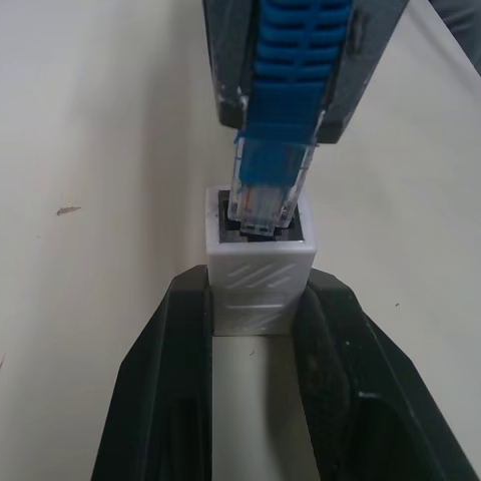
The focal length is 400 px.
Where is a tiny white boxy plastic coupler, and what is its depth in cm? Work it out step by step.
Position in the image: (260, 274)
Edge pixels: (207, 261), (313, 261)
Apparent size = 313 - 207 = 106 px
Real size ≈ 2.0 cm
Depth = focal length × real size / apparent size = 400 × 2.0 / 106 = 7.5 cm
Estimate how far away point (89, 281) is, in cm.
10.6
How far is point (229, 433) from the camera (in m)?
0.084
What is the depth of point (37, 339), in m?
0.097
